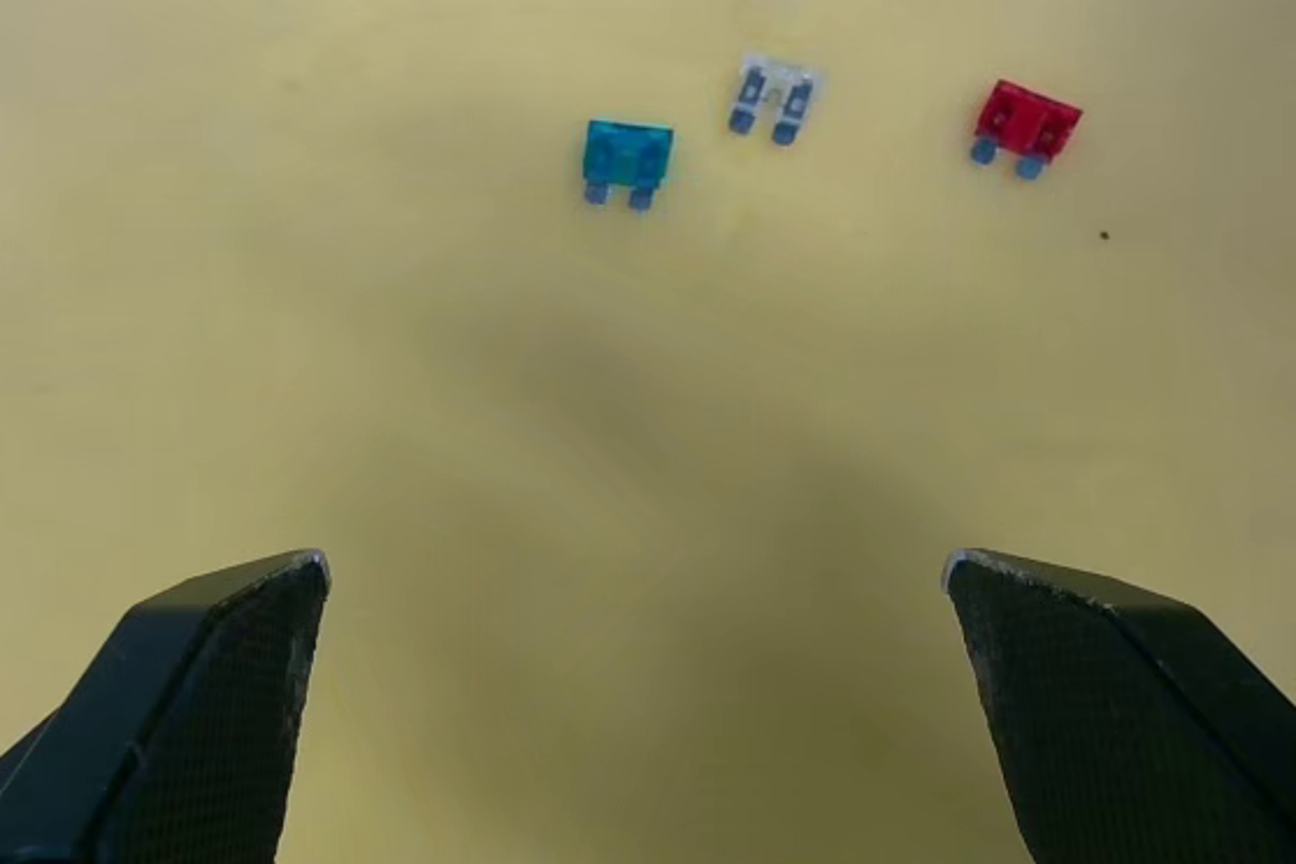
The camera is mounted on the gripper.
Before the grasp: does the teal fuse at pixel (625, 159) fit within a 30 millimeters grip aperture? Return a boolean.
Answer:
True
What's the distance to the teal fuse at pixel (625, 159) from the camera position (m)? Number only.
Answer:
0.193
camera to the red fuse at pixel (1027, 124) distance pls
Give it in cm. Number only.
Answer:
18.5
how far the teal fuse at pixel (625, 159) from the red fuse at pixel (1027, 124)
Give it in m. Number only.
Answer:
0.083
